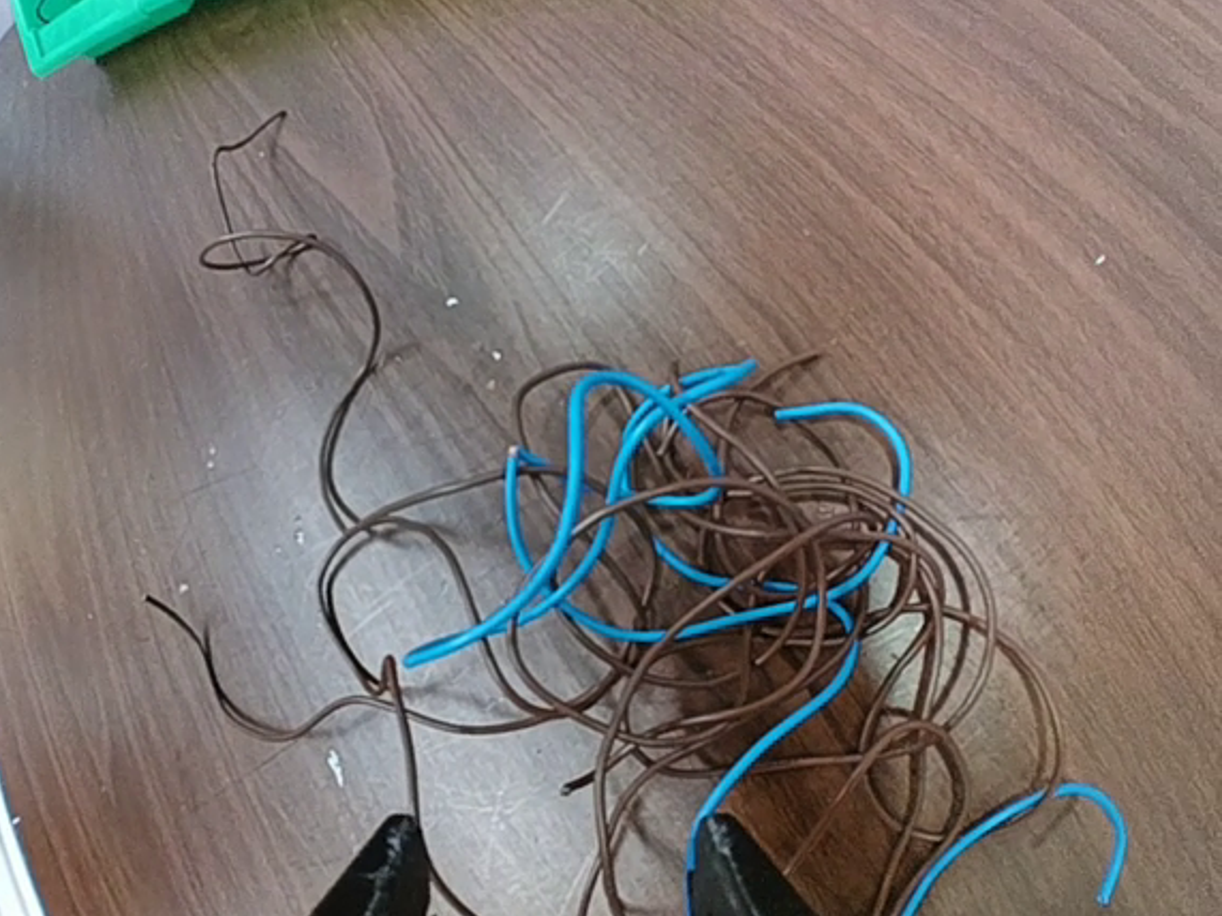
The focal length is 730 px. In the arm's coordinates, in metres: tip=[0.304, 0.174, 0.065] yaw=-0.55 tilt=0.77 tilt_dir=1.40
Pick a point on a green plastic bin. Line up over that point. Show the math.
Green plastic bin: at (101, 1)
Going straight down, the gripper lands at: (648, 793)
Error right in the image ≈ -0.239 m
Error up in the image ≈ 0.334 m
Image right, in the arm's axes = (cos(yaw), sin(yaw)) = (cos(-0.55), sin(-0.55)) = (0.853, -0.523)
Image up, in the arm's axes = (-sin(yaw), cos(yaw)) = (0.523, 0.853)
Move = error right × image right + error up × image up = -0.239 × (0.853, -0.523) + 0.334 × (0.523, 0.853) = (-0.029, 0.410) m
Target = tip + move = (0.304, 0.174) + (-0.029, 0.410) = (0.275, 0.584) m
Length of the move = √((-0.029)² + 0.410²) = 0.411 m
Lined up before the move (within 0.02 m)? 0.411 ≥ 0.02, so no
